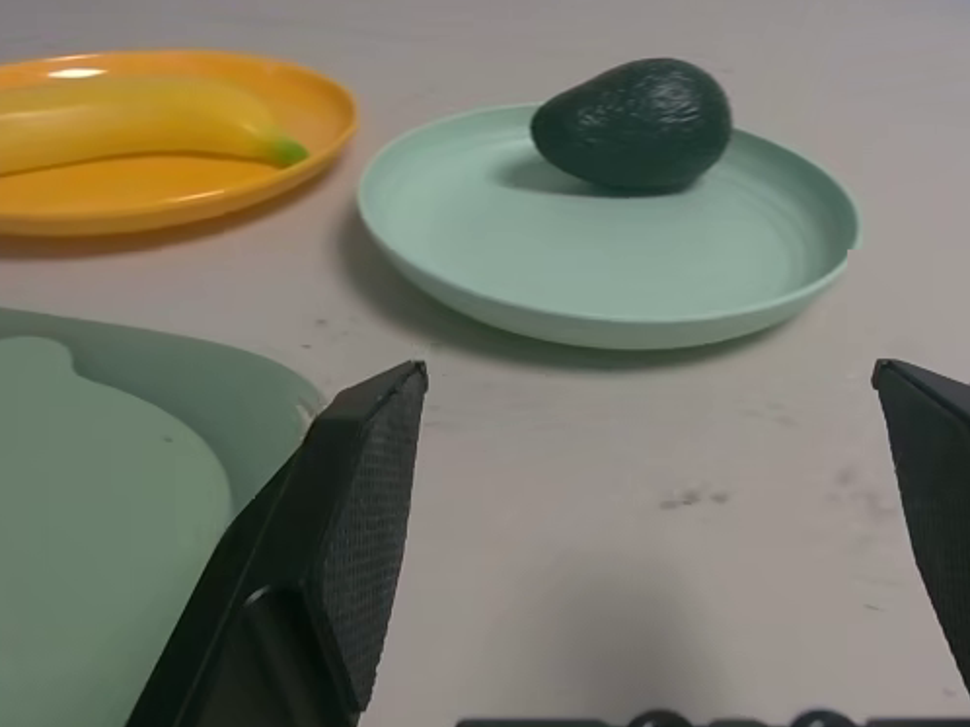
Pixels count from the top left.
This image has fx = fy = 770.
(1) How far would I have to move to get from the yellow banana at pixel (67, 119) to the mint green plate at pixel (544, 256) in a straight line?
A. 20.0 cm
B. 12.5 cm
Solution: A. 20.0 cm
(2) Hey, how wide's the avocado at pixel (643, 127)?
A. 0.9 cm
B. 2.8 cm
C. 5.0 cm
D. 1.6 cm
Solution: C. 5.0 cm
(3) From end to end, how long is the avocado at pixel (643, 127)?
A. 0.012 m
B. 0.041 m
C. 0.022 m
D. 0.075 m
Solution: D. 0.075 m
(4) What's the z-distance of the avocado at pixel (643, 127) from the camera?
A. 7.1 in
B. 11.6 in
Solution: B. 11.6 in
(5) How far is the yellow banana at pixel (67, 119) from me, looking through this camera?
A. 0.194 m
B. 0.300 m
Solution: B. 0.300 m
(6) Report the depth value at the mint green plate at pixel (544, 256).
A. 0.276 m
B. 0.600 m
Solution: A. 0.276 m
